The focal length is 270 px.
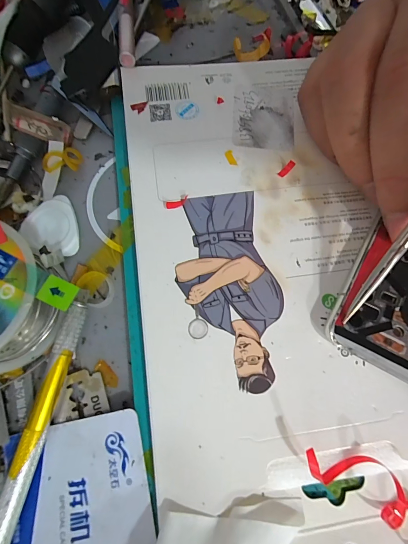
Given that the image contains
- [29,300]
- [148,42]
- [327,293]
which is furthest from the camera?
[148,42]

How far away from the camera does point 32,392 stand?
0.109 meters

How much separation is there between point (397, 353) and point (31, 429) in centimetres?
13.2

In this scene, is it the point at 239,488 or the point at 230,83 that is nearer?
the point at 239,488

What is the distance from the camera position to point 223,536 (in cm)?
8.3

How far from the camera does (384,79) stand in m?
0.085

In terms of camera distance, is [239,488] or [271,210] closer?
[239,488]

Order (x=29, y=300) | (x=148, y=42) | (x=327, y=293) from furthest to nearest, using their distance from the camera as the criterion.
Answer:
(x=148, y=42) → (x=327, y=293) → (x=29, y=300)

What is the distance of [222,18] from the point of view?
0.545 feet

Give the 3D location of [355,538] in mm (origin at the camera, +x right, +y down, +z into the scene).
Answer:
(49, 87, 87)

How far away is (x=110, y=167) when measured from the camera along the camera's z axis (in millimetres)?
138

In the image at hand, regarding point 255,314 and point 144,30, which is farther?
point 144,30

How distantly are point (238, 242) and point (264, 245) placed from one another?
11mm

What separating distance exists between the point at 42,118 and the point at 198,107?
7.9 cm

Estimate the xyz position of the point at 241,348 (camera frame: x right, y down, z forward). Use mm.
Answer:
(14, 29, 102)

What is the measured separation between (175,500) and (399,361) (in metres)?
0.088

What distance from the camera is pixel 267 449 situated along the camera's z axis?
93 mm

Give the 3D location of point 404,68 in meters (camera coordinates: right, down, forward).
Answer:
(0.059, -0.060, 0.079)

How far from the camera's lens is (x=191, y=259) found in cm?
11.1

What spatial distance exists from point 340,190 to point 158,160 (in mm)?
85

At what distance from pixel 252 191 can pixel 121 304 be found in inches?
3.05

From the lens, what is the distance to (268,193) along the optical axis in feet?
0.398

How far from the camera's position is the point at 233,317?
105 mm
